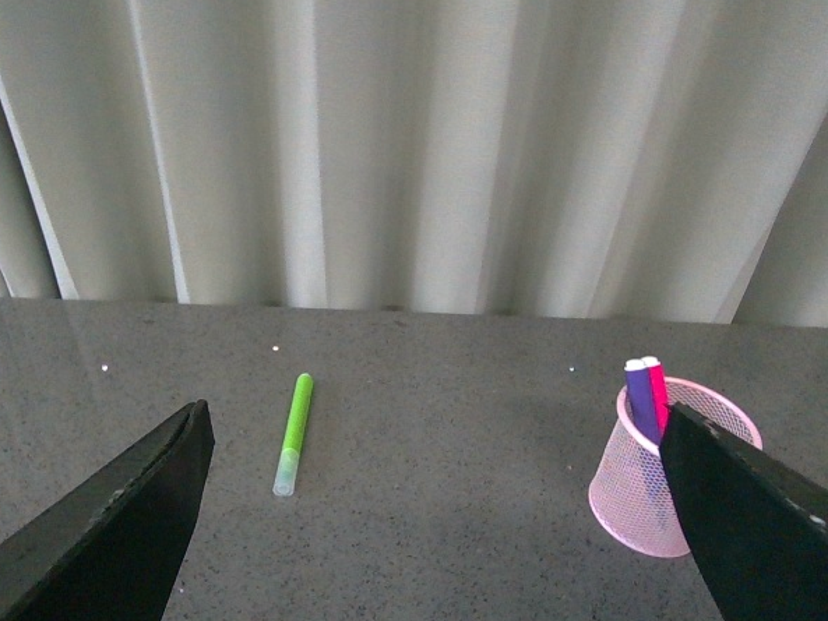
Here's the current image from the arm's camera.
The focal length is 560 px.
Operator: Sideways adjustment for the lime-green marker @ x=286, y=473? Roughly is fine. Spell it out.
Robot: eight centimetres to the left
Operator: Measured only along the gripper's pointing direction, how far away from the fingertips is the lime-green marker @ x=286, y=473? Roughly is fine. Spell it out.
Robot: twenty-four centimetres
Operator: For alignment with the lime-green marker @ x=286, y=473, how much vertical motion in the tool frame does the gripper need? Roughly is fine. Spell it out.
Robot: twenty-six centimetres down
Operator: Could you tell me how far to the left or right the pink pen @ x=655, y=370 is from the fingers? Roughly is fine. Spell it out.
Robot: eighteen centimetres to the right
